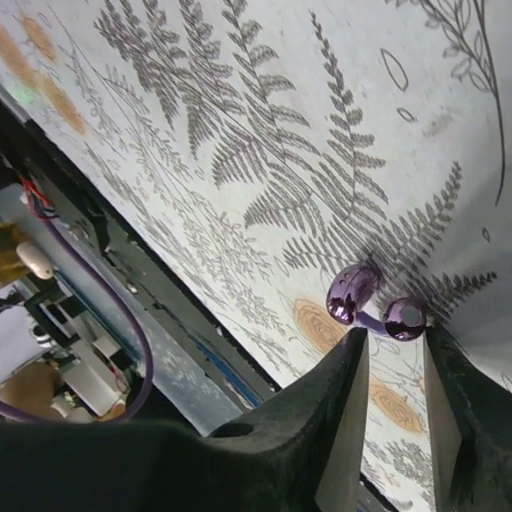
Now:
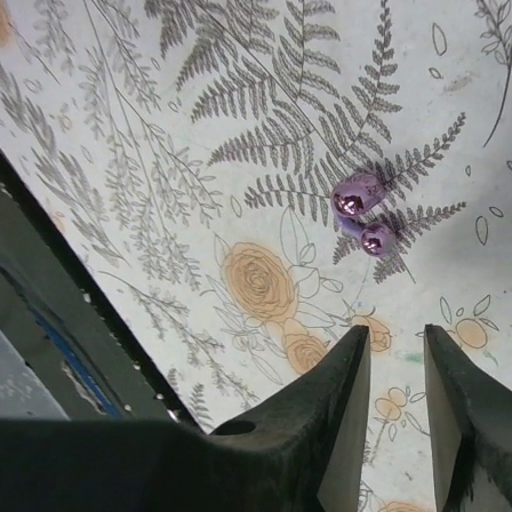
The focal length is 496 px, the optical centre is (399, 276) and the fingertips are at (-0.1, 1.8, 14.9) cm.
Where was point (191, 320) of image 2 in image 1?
[291, 359]
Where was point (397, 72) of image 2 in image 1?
[364, 119]
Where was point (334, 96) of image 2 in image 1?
[315, 154]
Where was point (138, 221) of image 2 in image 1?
[222, 274]
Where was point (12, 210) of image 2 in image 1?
[149, 262]
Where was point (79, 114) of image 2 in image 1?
[148, 186]
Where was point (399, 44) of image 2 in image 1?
[354, 83]
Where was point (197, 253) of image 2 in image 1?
[271, 305]
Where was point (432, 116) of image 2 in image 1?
[421, 168]
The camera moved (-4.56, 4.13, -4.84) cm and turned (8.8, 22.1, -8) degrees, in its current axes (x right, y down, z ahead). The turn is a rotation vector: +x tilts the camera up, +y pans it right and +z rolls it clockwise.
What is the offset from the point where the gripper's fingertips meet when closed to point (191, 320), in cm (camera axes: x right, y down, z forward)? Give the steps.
In image 1: (291, 359)
Lens distortion: small
Without the rotation = (291, 359) rotated by (-8.8, -22.1, 8) degrees = (29, 430)
Parallax in x = 29 - 191 = -162 px
Pixels from centre = 29 - 399 = -370 px
Depth = (focal length × move right - pixels from centre × move ahead) / parallax = (496 × (-4.56) - (-370) × (-4.84)) / (-162) = (-2261.76 - 1790.8) / (-162) = -4052.56 / (-162) = 25.0 cm
Right of the camera = (x - centre x) × depth / focal length = (191 - 399) × 25.0 / 496 = -10.5 cm
Down from the camera = (y - centre y) × depth / focal length = (320 - 276) × 25.0 / 496 = 2.2 cm
Offset = (right, down, depth) - fingertips = (-10.5, 2.2, 25.0) - (-0.1, 1.8, 14.9) = (-10.4, 0.4, 10.1) cm
Would the fingertips close on that exact spot? no
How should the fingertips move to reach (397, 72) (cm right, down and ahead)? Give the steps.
In image 1: (364, 119)
Lens distortion: small
Without the rotation = (364, 119) rotated by (-8.8, -22.1, 8) degrees = (181, 171)
Parallax in x = 181 - 397 = -216 px
Pixels from centre = 181 - 399 = -218 px
Depth = (focal length × move right - pixels from centre × move ahead) / parallax = (496 × (-4.56) - (-218) × (-4.84)) / (-216) = (-2261.76 - 1055.12) / (-216) = -3316.88 / (-216) = 15.4 cm
Right of the camera = (x - centre x) × depth / focal length = (397 - 399) × 15.4 / 496 = -0.1 cm
Down from the camera = (y - centre y) × depth / focal length = (72 - 276) × 15.4 / 496 = -6.3 cm
Offset = (right, down, depth) - fingertips = (-0.1, -6.3, 15.4) - (-0.1, 1.8, 14.9) = (0.0, -8.1, 0.5) cm
Would the fingertips close on that exact spot? no
